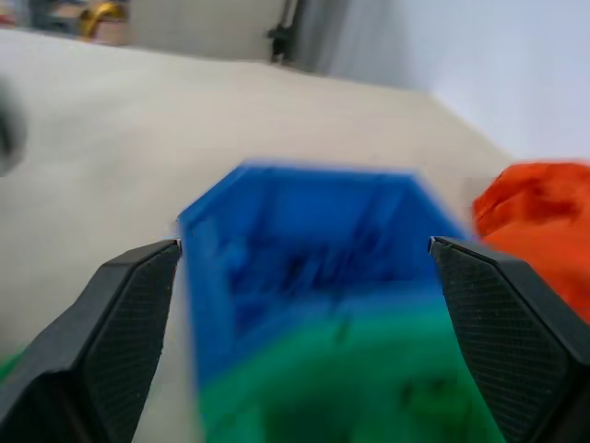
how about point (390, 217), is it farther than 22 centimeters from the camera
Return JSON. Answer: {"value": true}
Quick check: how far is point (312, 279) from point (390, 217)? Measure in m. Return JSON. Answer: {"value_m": 0.08}
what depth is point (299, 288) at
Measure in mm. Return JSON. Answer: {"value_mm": 253}
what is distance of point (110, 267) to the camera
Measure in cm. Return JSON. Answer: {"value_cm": 8}
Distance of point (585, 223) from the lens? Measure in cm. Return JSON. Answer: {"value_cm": 28}
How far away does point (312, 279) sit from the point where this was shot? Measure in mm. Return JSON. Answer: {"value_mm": 264}
